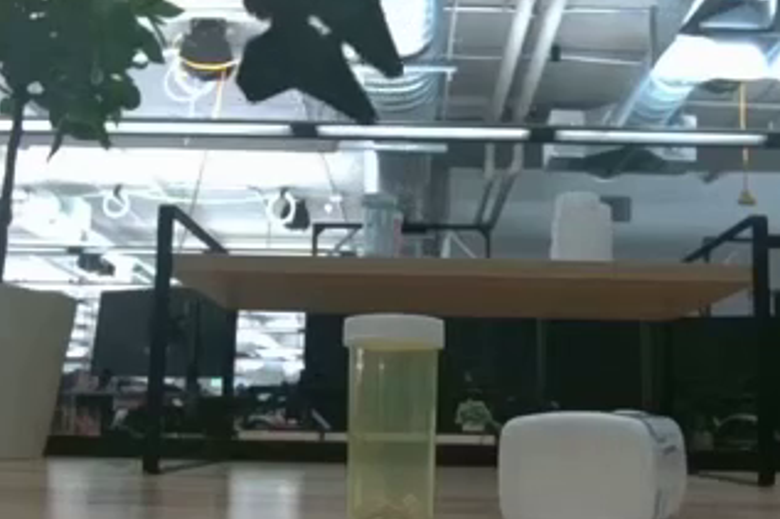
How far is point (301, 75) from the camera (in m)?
0.505
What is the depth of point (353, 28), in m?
0.454
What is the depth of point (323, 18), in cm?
45.5
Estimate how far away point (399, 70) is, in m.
0.467
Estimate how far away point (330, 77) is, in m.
0.511
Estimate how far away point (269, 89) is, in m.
0.566
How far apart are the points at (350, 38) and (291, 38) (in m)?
0.077
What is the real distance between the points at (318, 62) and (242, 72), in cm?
6.1
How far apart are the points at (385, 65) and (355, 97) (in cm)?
5.1
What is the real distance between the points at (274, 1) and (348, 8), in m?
0.076
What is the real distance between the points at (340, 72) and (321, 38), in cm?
2.9
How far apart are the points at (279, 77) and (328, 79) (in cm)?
3.3
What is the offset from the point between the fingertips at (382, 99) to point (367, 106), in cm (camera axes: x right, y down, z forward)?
-1.0, -0.2, 2.1
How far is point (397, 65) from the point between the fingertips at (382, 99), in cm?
2.7
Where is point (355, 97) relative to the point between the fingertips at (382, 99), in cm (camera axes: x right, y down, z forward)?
-1.8, -0.8, 2.1
